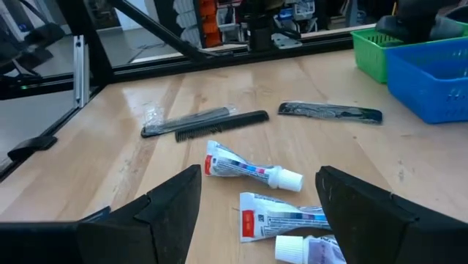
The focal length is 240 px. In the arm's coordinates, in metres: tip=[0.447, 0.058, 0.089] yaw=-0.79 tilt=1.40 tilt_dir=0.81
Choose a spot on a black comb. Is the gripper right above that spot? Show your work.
Black comb: at (205, 124)
Spot straight below the gripper: below the image
Error right in the image ≈ -0.063 m
Error up in the image ≈ 0.201 m
Image right, in the arm's axes = (cos(yaw), sin(yaw)) = (cos(-0.79), sin(-0.79)) = (0.704, -0.710)
Image up, in the arm's axes = (-sin(yaw), cos(yaw)) = (0.710, 0.704)
Move = error right · image right + error up · image up = -0.063 · (0.704, -0.710) + 0.201 · (0.710, 0.704) = (0.098, 0.186) m
New position = tip + move = (0.447, 0.058) + (0.098, 0.186) = (0.545, 0.244) m
Length of the move = √(0.098² + 0.186²) = 0.210 m
Lined up (within 0.02 m)? 0.210 ≥ 0.02, so no
